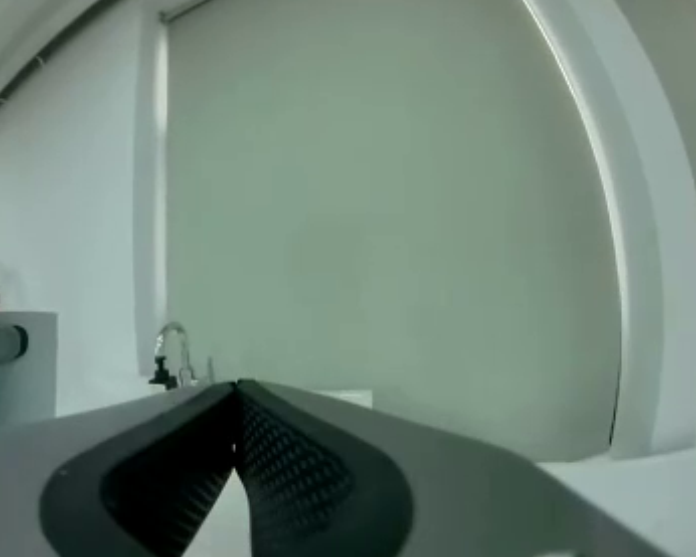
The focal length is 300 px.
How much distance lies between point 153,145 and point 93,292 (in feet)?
2.364

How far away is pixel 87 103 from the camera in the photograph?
1.002 m

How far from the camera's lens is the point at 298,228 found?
1.017m

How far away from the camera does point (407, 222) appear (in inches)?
38.36

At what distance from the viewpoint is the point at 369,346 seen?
3.228ft

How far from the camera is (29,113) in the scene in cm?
108.5

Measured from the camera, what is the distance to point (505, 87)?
3.092 ft

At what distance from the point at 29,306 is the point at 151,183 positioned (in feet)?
3.504

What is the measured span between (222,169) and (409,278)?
789mm

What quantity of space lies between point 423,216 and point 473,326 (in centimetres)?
36.1

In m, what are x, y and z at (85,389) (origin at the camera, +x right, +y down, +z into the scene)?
(-1.115, 0.554, 1.002)

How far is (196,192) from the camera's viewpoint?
107.1 centimetres

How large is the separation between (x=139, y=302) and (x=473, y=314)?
3.772 feet

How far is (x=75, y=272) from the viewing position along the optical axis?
1.004m

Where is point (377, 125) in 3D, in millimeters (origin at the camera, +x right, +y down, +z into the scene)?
(121, -511, 990)

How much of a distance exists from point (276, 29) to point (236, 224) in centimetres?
89.8

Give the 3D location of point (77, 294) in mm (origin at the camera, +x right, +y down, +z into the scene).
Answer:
(-1176, 113, 1003)

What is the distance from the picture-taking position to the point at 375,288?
983 mm

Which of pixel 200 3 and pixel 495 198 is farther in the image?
pixel 200 3
